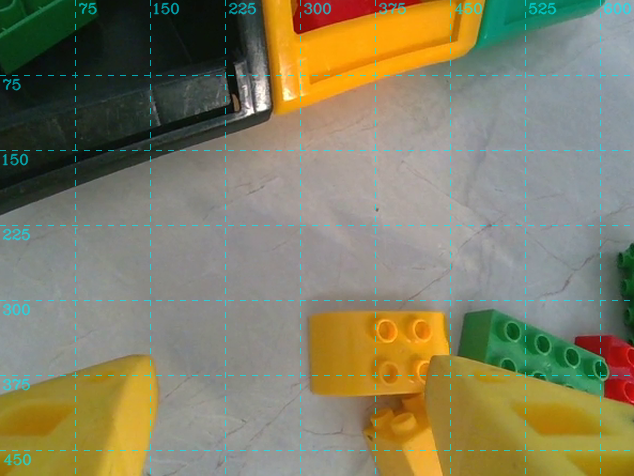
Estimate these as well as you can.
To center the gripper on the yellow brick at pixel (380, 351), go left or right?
Right.
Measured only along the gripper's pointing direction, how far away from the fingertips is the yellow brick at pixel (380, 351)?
About 56 mm.
